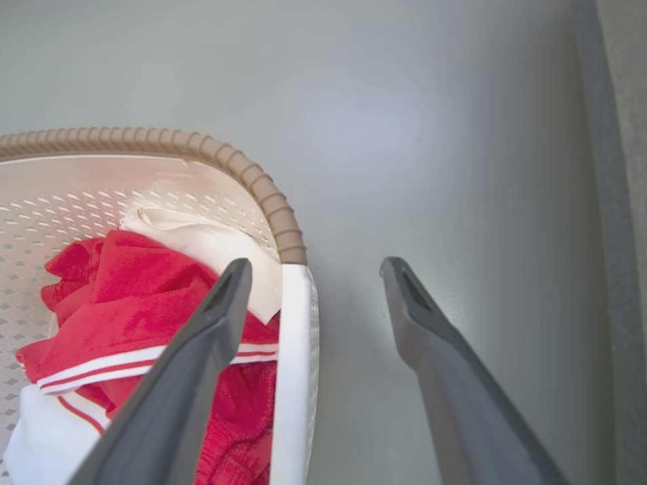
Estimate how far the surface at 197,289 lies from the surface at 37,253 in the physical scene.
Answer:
15.3 centimetres
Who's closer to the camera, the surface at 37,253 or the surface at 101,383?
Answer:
the surface at 101,383
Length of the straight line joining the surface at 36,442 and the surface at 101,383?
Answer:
7.5 centimetres
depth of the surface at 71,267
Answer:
24.8 centimetres
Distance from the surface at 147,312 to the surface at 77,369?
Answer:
5.0 centimetres
